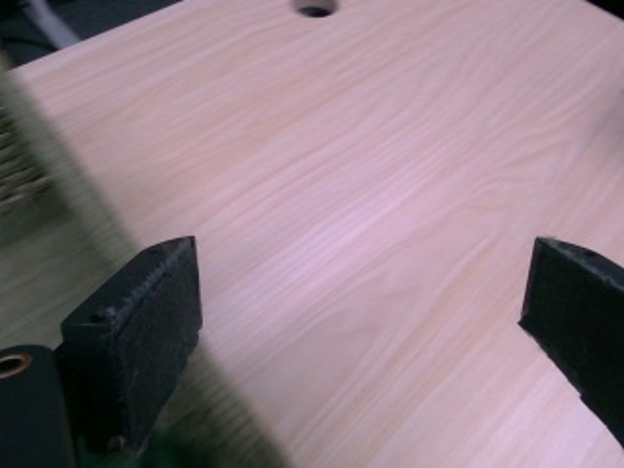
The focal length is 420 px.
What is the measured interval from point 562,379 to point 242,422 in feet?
0.706

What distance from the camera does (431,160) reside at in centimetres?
33.4

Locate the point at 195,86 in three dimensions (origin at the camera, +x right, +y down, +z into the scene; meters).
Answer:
(-0.099, -0.126, 0.366)

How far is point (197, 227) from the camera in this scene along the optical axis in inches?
11.60

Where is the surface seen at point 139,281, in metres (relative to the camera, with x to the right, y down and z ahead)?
(-0.030, 0.008, 0.076)

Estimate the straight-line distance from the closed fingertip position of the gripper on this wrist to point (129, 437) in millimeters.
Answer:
67

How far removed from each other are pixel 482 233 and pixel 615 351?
242 millimetres

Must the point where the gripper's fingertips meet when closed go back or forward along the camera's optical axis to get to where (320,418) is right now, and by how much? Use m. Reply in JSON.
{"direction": "forward", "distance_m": 0.123}

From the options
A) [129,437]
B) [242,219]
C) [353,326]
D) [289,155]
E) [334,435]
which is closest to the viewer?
[129,437]

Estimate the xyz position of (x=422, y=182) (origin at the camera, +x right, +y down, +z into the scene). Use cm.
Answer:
(8.5, -4.0, 32.3)

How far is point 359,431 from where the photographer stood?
9.17 inches

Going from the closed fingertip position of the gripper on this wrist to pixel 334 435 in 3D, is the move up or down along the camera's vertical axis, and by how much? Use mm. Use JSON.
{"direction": "down", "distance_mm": 103}

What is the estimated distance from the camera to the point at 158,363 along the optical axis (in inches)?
3.11

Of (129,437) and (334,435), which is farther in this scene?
(334,435)

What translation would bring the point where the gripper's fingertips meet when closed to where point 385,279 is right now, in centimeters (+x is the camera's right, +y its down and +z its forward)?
(3.5, 2.3, 16.7)

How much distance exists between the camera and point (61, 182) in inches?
6.28

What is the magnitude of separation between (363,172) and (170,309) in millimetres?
258

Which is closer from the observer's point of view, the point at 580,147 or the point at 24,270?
the point at 24,270

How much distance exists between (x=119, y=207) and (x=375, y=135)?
202mm

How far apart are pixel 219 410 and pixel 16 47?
1644 millimetres

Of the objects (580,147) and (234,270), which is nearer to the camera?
(234,270)

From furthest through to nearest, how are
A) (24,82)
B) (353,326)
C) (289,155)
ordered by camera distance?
(24,82) → (289,155) → (353,326)

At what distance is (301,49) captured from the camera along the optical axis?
0.398 meters

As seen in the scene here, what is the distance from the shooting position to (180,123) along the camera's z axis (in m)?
0.343

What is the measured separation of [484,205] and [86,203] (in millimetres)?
265

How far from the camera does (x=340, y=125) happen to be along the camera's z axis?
1.148 ft

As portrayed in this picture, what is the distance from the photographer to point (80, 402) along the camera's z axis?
0.218 feet
